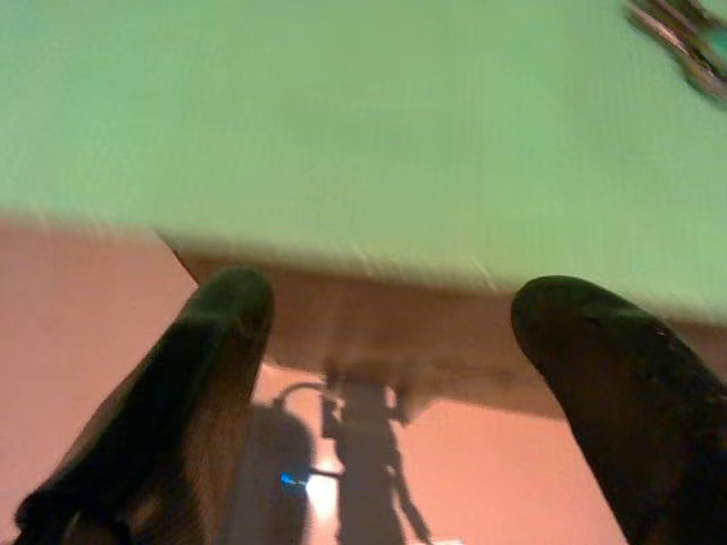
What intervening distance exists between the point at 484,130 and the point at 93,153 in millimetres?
121

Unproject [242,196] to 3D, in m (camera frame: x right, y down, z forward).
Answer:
(-0.035, -0.021, 0.135)

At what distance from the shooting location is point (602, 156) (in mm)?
144

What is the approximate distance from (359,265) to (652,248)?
3.37 inches

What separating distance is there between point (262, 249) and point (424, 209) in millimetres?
48

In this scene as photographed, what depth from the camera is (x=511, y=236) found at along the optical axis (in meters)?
0.132

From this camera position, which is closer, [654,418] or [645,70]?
[654,418]

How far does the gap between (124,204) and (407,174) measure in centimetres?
8.3

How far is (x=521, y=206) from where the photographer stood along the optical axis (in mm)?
136

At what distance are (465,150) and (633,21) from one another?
0.088 m

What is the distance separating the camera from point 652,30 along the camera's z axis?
0.534ft

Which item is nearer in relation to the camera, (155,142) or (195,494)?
(195,494)

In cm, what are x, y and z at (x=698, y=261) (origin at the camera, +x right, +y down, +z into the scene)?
(9.7, -0.2, 13.1)

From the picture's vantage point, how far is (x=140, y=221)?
13.1 cm

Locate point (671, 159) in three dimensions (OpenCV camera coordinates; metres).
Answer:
(0.099, -0.034, 0.145)

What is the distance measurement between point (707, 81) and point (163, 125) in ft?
0.591

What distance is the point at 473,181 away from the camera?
0.138 m

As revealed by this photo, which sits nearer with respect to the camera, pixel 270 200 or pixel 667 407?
pixel 667 407

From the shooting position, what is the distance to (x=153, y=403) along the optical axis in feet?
0.193

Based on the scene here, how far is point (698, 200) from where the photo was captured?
140 mm

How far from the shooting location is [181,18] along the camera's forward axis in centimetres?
16.0
